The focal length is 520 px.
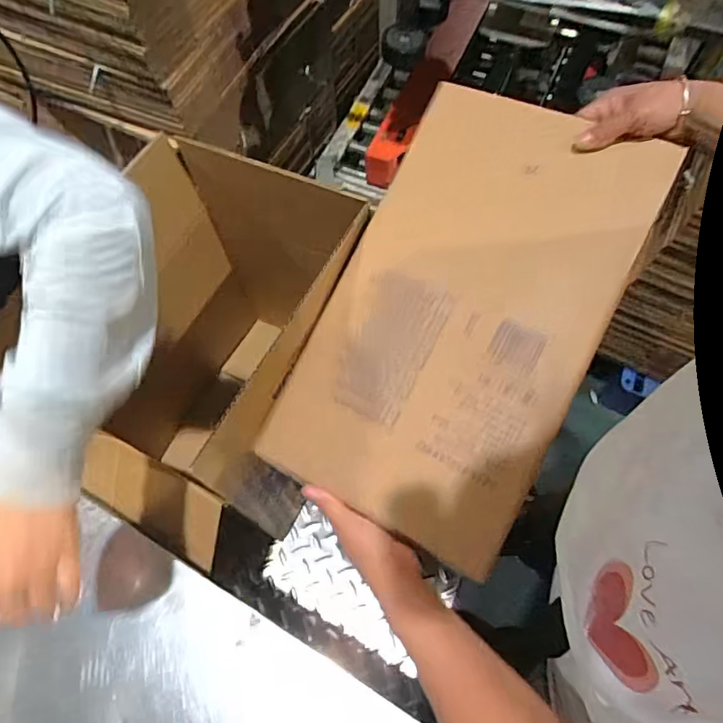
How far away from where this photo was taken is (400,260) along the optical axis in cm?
55.0

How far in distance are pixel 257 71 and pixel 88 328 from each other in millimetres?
1178

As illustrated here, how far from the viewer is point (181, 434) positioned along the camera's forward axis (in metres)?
0.872

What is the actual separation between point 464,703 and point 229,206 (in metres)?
0.650

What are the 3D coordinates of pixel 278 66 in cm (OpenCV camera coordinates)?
(-21.8, -77.6, 138.3)

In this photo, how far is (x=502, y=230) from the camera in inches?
21.14

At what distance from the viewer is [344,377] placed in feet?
1.781

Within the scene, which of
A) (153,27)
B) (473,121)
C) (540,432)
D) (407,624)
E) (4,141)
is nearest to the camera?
(4,141)

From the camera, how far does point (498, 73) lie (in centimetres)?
137.5

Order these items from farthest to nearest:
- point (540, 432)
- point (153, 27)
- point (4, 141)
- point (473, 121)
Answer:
point (153, 27) > point (473, 121) > point (540, 432) > point (4, 141)

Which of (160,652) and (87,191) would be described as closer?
(87,191)

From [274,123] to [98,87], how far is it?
1.718ft

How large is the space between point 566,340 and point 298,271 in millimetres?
486

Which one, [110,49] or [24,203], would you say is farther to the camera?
[110,49]

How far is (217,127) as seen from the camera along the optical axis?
1310 millimetres

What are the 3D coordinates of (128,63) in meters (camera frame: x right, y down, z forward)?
(-0.430, -0.550, 0.969)

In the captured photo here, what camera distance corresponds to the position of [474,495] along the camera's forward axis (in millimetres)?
498

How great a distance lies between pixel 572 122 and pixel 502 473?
35.5 centimetres

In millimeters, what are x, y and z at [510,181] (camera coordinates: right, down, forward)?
(153, -186, 541)

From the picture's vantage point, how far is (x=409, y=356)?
0.531m

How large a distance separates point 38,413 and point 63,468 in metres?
0.046

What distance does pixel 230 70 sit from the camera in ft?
3.795

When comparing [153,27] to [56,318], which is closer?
[56,318]
